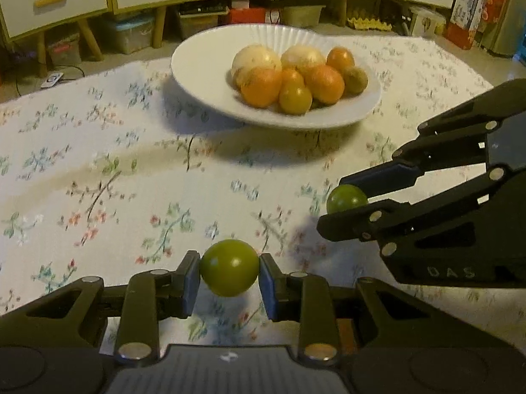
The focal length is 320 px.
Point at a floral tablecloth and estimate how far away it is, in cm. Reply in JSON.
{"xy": [90, 173], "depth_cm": 23.5}
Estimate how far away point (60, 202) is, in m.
0.220
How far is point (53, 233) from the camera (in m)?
0.203
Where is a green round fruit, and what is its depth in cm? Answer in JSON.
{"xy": [230, 273], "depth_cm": 14.1}
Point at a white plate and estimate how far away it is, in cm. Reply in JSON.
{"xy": [204, 67], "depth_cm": 31.1}
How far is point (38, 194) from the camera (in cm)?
22.2
